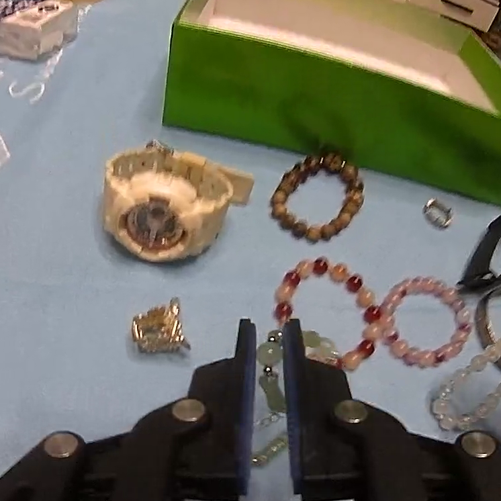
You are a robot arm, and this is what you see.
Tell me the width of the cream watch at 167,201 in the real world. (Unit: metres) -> 0.06 metres
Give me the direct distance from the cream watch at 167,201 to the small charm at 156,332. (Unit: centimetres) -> 5 centimetres
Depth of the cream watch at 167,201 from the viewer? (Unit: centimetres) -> 17 centimetres
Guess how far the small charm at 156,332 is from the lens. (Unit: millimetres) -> 162 millimetres
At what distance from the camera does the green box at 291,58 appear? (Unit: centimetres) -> 22 centimetres
